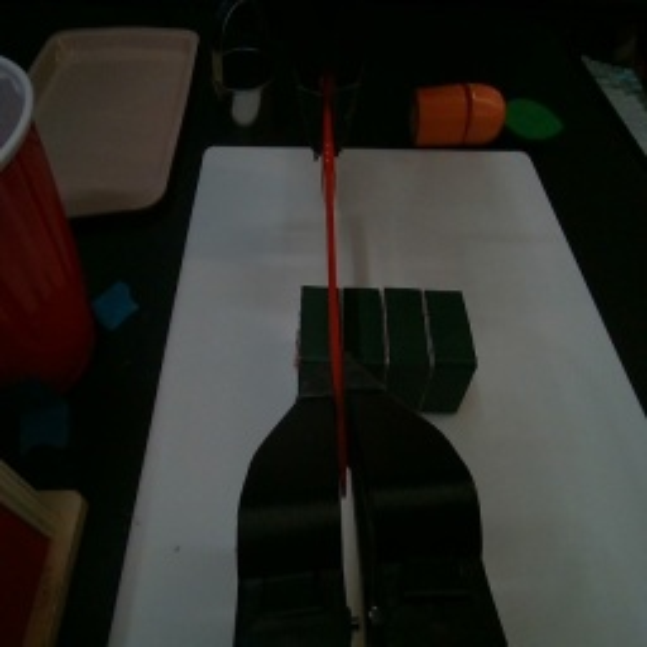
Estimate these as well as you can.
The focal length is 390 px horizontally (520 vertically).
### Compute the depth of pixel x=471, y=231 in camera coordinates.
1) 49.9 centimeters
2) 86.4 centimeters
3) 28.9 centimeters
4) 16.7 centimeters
3

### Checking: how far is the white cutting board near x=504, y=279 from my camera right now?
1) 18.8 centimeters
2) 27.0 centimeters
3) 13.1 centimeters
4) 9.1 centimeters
2

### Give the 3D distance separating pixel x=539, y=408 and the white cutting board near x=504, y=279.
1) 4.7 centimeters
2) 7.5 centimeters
2

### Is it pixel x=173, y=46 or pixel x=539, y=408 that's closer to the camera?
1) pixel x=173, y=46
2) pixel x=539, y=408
2

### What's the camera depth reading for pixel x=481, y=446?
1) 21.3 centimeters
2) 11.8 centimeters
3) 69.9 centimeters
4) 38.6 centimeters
1

